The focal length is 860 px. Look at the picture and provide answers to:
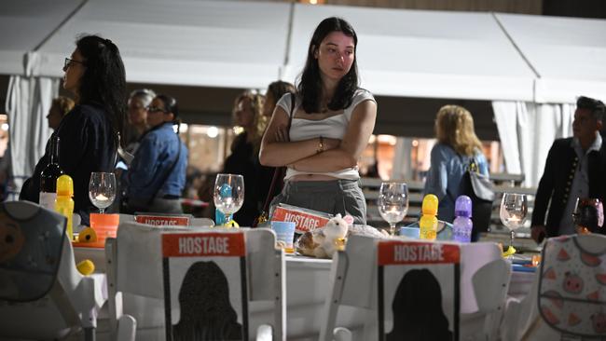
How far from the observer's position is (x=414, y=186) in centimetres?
772

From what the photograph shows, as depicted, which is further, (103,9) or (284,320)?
(103,9)

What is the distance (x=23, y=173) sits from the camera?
7152 mm

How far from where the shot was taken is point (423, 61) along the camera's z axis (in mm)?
7379

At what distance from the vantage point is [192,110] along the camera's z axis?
8.84 m

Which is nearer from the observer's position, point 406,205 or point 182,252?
point 182,252

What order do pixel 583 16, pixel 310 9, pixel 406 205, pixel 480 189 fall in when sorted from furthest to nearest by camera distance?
pixel 583 16 → pixel 310 9 → pixel 480 189 → pixel 406 205

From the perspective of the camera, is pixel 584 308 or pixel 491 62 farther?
pixel 491 62

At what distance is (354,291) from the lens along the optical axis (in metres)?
2.31

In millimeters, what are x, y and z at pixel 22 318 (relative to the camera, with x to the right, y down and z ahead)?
(-830, 438, 2537)

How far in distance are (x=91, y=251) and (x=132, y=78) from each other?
14.9 feet

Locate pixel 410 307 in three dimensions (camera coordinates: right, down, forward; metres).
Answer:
(0.29, 0.37, 2.30)

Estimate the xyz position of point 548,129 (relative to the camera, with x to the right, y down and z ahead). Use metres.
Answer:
(2.10, -0.35, 7.32)

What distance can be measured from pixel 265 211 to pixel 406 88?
377cm

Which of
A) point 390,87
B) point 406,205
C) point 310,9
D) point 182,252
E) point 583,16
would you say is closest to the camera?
point 182,252

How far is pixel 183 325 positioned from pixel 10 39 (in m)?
5.69

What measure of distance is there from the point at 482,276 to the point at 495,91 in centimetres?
506

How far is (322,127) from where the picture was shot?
3191 millimetres

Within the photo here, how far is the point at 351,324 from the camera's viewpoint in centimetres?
251

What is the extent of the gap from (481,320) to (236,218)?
2.36m

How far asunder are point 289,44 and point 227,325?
214 inches

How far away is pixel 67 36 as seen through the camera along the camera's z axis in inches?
294

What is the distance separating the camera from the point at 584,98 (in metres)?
4.87
